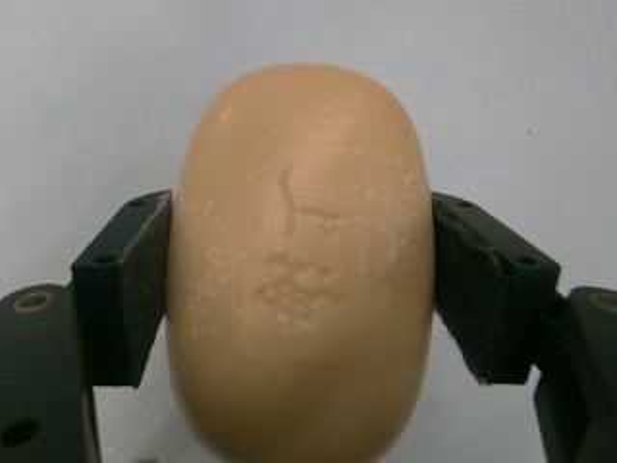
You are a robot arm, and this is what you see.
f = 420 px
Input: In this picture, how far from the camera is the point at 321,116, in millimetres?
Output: 85 mm
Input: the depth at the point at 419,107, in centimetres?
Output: 17.1 cm
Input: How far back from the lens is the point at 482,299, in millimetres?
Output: 80 mm
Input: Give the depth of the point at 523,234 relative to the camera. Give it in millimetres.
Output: 162 mm
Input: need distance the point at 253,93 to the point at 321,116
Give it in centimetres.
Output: 1.6 cm
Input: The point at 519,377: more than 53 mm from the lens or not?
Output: yes
